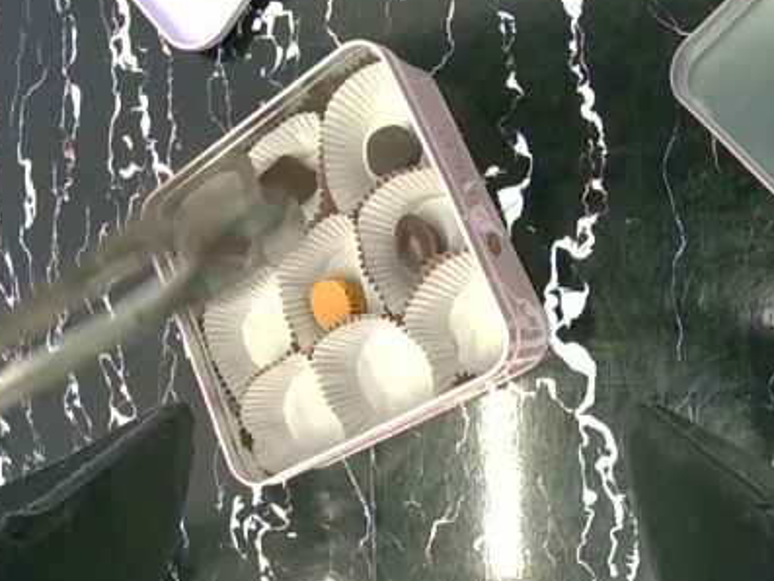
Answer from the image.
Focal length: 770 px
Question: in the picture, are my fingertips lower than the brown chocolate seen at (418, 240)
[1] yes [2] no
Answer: 1

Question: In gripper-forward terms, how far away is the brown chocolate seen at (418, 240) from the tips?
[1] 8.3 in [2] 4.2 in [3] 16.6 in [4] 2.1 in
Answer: 1

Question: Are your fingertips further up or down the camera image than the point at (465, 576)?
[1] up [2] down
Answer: 1

